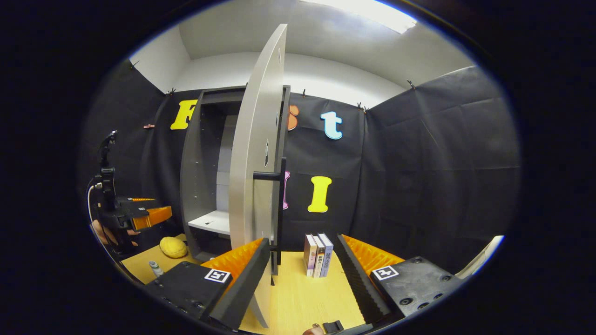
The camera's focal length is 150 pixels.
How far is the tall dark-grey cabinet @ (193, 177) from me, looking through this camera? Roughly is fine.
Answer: ~19 in
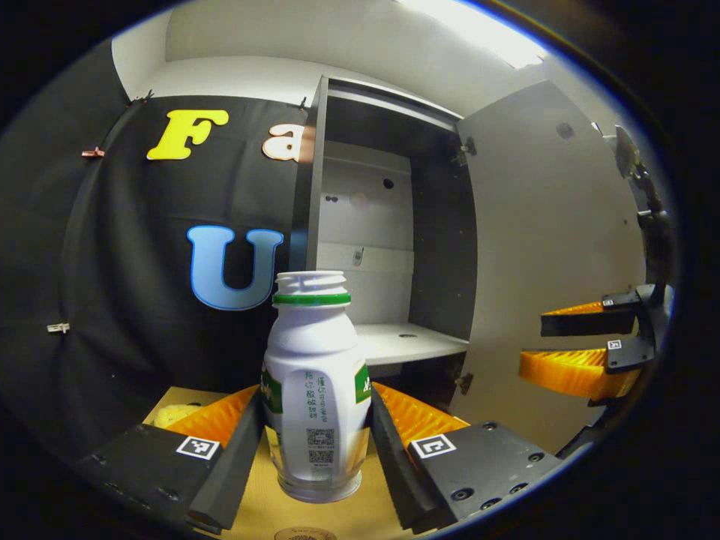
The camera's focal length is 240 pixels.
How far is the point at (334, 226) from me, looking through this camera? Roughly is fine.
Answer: ~26 in
